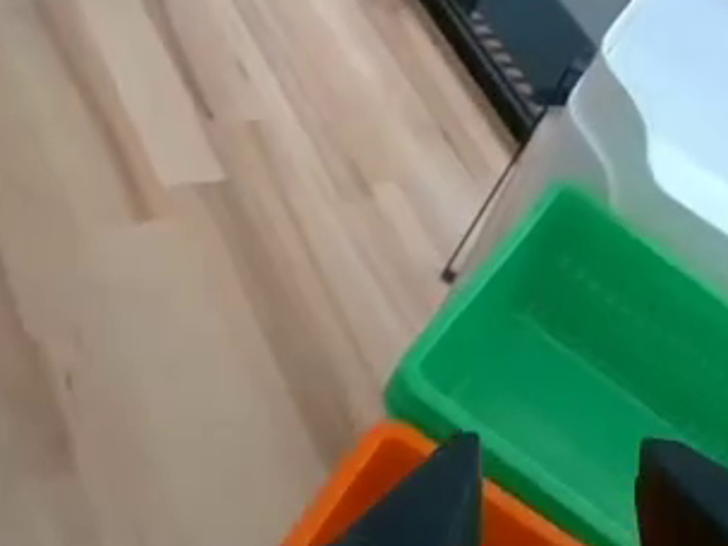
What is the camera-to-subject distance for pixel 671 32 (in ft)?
1.143

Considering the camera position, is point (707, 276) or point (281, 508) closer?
point (707, 276)

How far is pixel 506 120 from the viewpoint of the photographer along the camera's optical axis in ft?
2.185

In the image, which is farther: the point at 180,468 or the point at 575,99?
the point at 180,468

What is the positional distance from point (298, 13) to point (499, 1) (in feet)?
0.717

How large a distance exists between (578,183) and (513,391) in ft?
0.262

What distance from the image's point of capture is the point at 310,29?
2.148ft

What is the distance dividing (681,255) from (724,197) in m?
0.135

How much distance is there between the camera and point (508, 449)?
0.191m

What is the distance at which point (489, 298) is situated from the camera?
24.5cm

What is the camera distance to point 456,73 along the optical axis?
686mm

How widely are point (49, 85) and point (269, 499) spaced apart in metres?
0.303

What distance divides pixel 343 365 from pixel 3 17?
0.320 meters

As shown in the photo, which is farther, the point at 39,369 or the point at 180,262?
the point at 180,262

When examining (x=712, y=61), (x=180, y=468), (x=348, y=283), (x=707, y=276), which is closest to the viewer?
(x=707, y=276)

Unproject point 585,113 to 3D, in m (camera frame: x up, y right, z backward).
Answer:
(0.056, 0.078, -0.269)

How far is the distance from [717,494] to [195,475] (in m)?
0.347

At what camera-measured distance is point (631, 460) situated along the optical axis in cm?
27.1

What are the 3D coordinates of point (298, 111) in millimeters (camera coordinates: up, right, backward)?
(116, -44, -588)

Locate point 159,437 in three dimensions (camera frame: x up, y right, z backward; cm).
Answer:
(-8.2, -10.0, -40.3)

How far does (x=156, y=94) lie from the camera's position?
55.4 cm

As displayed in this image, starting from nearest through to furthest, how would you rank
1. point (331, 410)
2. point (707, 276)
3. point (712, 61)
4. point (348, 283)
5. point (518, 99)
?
point (707, 276)
point (712, 61)
point (331, 410)
point (348, 283)
point (518, 99)

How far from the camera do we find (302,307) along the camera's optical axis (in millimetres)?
477
